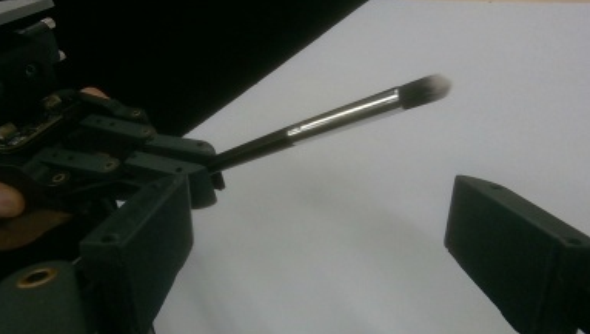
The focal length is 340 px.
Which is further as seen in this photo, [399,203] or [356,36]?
[356,36]

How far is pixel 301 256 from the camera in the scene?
257 mm

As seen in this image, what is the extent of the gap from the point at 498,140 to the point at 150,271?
0.887 feet

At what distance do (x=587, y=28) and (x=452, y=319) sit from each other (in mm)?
299

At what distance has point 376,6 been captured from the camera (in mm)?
510

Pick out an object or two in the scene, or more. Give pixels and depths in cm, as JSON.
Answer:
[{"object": "brush", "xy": [347, 116], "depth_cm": 11.7}]

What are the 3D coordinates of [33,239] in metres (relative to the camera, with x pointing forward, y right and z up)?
(0.197, -0.159, -0.044)

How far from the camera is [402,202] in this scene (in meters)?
0.26

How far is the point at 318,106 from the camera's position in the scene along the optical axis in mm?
387

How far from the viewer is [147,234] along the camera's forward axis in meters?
0.07

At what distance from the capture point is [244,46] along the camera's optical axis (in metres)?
0.95

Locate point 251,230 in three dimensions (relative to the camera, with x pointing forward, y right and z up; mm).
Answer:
(296, -39, -56)

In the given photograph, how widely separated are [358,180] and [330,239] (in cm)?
6.0

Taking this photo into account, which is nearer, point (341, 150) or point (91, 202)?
point (91, 202)

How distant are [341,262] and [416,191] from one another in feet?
0.26

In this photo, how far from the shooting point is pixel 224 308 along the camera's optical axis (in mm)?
251

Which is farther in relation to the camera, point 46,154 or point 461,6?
point 461,6

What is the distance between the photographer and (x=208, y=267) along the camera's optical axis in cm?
28.5
